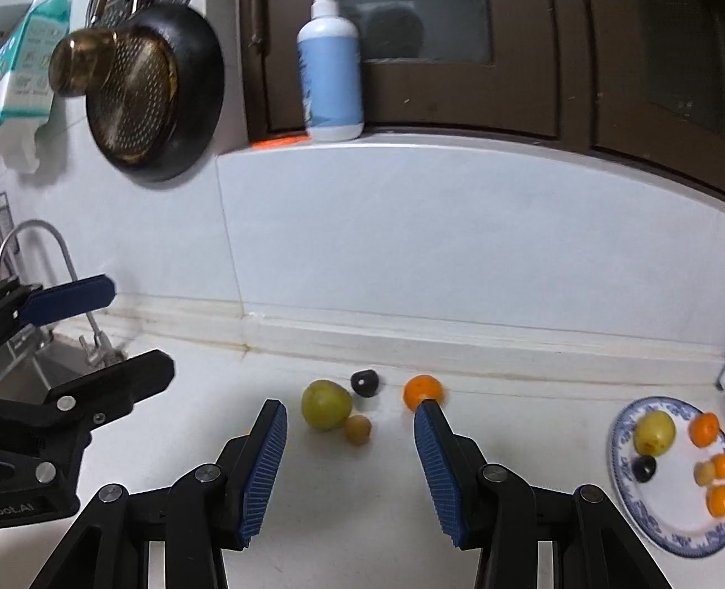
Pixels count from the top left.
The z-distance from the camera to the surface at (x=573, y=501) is 63 millimetres.
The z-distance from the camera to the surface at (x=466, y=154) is 275 millimetres.
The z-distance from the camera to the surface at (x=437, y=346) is 359 millimetres.
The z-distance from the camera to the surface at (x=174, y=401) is 335 millimetres.
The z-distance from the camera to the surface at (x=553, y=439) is 277 millimetres.
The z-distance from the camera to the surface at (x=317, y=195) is 323 millimetres.
